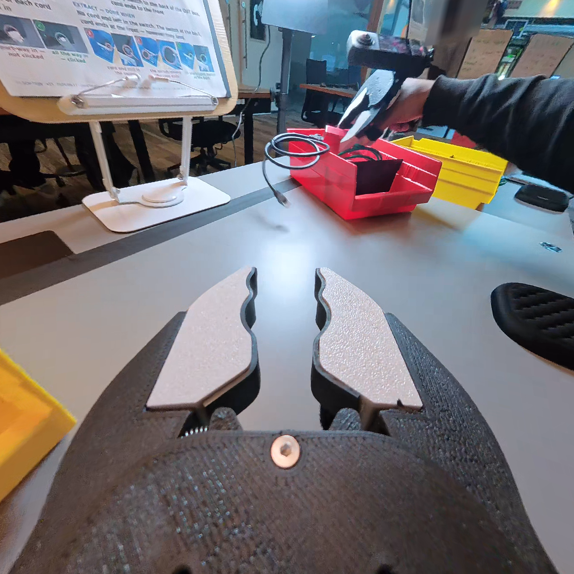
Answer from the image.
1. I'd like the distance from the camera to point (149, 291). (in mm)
292 mm
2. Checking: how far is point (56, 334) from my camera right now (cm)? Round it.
24 cm
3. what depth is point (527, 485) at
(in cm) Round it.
18 cm
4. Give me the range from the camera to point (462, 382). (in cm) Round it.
24 cm
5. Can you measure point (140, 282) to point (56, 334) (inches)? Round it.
4 in
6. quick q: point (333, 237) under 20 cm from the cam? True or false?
false
